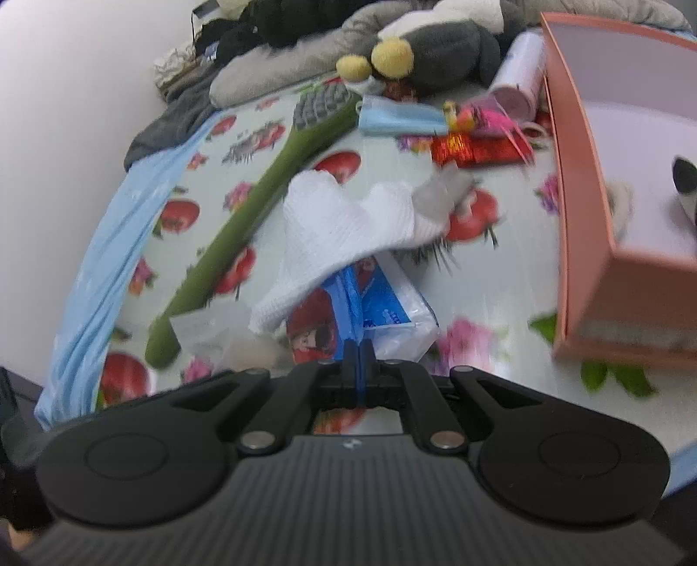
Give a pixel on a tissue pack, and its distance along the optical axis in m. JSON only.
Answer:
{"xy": [384, 304], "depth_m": 0.194}

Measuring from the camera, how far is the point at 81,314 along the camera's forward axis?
1.518ft

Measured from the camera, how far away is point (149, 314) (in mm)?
337

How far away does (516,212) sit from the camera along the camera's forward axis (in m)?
0.257

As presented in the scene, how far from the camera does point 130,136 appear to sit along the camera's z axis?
51.27 inches

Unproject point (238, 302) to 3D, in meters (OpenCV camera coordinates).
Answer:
(-0.117, 0.032, 0.315)

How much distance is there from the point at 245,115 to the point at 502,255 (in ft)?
1.845

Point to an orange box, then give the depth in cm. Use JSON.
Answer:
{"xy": [584, 183], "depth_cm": 13.7}

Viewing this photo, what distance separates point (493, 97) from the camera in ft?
0.964

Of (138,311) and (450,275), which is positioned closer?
(450,275)

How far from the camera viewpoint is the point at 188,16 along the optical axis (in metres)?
1.351

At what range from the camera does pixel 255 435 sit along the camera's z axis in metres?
0.062

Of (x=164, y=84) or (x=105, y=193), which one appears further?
(x=164, y=84)

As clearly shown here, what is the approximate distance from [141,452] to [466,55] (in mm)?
451

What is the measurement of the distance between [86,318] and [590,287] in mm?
689

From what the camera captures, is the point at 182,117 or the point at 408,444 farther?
the point at 182,117

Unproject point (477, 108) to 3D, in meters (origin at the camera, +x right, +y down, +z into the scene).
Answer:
(0.133, -0.175, 0.299)

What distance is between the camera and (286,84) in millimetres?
587

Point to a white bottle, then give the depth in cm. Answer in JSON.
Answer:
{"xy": [521, 73], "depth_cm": 28.1}

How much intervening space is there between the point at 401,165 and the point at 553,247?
18.6 cm
